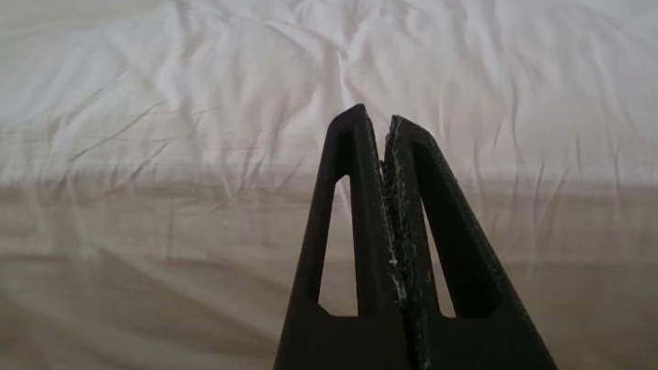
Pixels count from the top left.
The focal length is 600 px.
[request] How far does the camera sit from the spot at <283, 196>? Give it in inches. Digits only.
[reply] 16.4
[request] How far away from the viewer does the spot at <93, 199> sit? Give it in inches. Digits only.
[reply] 17.0
[request] What's the camera depth reading for the spot at <174, 172>? Give it in inches. Digits only.
[reply] 16.6
[request] What's the camera depth reading for the spot at <529, 280>? Give it in inches. Digits only.
[reply] 17.0
[request] Let me know the depth of the spot at <580, 232>. Give it in inches. Digits only.
[reply] 16.2
[request] distance camera the spot at <85, 170>
Give it in inches. Digits only.
[reply] 16.8
[request] camera to the spot at <42, 213> distance pls
Give it in inches. Digits only.
[reply] 17.3
